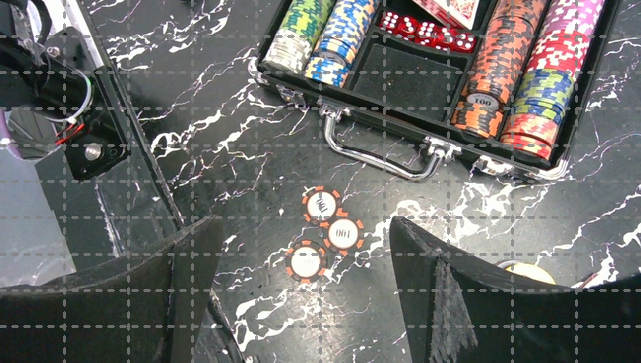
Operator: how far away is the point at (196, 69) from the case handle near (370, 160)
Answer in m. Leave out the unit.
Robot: 0.227
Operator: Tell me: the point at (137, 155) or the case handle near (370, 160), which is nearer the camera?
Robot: case handle near (370, 160)
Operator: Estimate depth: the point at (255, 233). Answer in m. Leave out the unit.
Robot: 0.327
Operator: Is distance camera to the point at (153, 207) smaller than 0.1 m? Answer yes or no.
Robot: No
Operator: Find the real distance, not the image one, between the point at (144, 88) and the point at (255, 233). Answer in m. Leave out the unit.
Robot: 0.219
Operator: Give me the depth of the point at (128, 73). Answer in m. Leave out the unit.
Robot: 0.387
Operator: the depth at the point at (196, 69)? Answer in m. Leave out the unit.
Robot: 0.374
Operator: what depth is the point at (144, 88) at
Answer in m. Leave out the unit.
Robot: 0.380
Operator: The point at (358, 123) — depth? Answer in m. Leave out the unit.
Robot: 0.332
